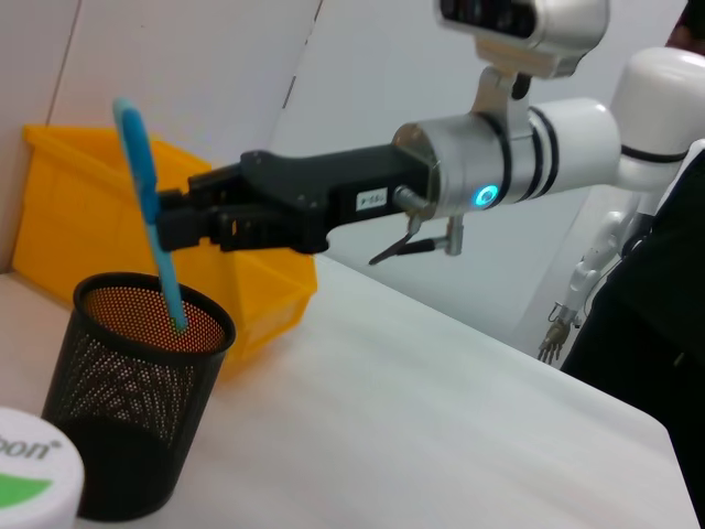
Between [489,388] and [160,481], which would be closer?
[160,481]

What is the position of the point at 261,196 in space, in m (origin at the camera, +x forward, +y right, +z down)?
(0.342, -0.043, -0.036)

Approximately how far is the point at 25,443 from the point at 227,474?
316 millimetres

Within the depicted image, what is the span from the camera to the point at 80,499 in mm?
338

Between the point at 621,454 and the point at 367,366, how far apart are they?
0.270 meters

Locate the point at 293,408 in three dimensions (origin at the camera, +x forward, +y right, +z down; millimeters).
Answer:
(513, -39, 108)

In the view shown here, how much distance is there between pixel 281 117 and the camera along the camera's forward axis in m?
0.883

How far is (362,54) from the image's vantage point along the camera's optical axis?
83.7 centimetres

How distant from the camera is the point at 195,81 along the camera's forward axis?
2.190 ft

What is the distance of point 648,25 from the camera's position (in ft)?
2.478

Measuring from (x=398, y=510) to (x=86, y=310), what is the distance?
0.245m

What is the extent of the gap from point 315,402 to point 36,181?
0.890 ft

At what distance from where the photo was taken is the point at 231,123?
2.551 feet

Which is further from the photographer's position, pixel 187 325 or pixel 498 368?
pixel 498 368

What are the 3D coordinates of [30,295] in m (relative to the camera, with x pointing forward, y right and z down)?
(0.520, -0.241, 0.022)

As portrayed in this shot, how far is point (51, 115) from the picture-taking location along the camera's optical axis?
513 millimetres

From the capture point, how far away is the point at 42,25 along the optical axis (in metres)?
0.466

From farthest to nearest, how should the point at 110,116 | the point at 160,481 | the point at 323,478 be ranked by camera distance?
the point at 110,116 > the point at 323,478 > the point at 160,481

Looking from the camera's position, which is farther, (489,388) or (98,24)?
(489,388)

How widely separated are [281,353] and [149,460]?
0.826 ft

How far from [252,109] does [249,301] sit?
0.306 meters

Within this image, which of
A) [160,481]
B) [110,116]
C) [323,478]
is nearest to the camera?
[160,481]

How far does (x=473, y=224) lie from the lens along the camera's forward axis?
0.855 metres
